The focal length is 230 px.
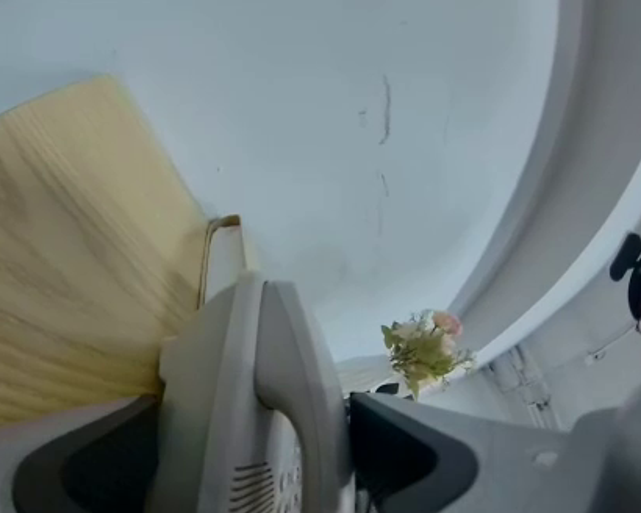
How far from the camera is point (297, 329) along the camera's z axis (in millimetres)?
77

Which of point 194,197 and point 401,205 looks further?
point 401,205

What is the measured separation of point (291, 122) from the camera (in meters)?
0.249

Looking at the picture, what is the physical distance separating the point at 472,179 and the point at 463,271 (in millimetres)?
315

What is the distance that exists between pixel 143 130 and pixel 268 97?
131mm

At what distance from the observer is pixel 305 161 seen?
288mm

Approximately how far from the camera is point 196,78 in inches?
7.20

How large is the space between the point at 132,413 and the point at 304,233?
334 millimetres

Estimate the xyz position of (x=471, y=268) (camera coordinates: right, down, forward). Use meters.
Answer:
(0.419, 0.025, 0.630)

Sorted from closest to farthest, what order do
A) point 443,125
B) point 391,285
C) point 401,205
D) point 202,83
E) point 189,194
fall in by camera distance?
point 202,83 → point 189,194 → point 443,125 → point 401,205 → point 391,285

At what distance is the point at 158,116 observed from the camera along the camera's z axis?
0.190 meters

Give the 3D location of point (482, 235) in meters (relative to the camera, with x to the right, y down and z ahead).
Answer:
(0.380, -0.055, 0.529)

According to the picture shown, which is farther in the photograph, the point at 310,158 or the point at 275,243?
the point at 275,243

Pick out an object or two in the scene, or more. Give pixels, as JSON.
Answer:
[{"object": "telephone", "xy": [254, 480]}]

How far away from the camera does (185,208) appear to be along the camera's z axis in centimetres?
22.7

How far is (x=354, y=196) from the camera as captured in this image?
1.145 feet

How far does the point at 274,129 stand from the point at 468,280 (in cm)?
68.9

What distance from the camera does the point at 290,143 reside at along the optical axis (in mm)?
265
